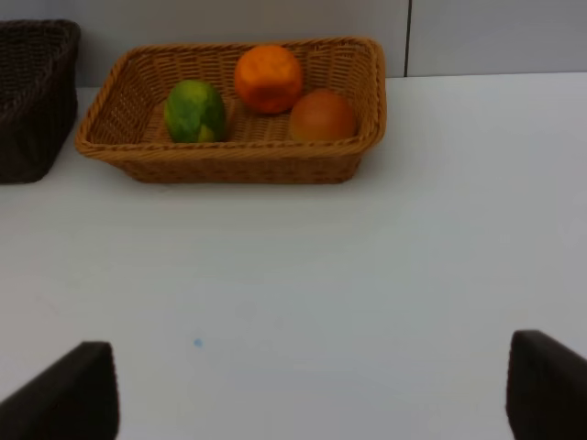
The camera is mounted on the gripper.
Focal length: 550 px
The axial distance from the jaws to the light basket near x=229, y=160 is 38 centimetres.
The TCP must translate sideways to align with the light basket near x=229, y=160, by 6 centimetres to the left.
